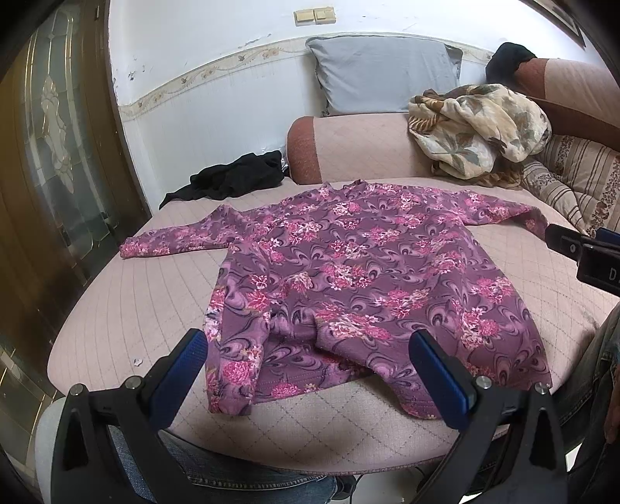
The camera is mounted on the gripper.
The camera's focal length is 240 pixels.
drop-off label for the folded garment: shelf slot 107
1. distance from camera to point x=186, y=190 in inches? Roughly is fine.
31 in
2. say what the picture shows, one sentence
A purple floral long-sleeved garment is spread out on a pale pink quilted surface, with black gripper fingers in the foreground.
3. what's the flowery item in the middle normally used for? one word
Wearing
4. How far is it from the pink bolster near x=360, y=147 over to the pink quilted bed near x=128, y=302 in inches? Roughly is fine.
29 in
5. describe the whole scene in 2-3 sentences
A purple top with pink flowers lies spread over a quilted pink bed or sofa, with a dark cloth to its left and a crumpled patterned cloth behind it on the right. A grey-blue pillow leans against a white wall with a decorative border, and a dark door with glass panels is on the left. Two black gripper fingers with blue pads reach in from the bottom, and jeans-clad legs show at the lower edges.
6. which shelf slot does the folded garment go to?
It goes to shelf slot 107.
